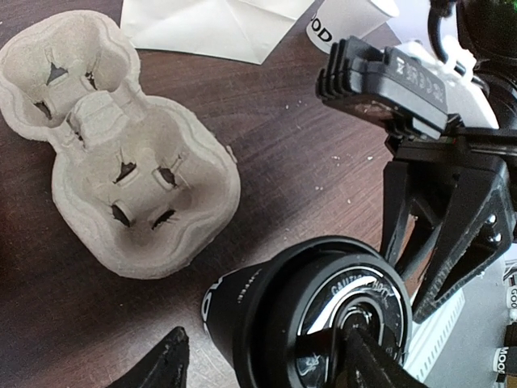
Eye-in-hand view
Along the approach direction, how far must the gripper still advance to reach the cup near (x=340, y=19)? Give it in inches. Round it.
Looks like 11in.
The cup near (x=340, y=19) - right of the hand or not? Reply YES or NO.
YES
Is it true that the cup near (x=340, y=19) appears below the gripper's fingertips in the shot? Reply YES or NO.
NO.
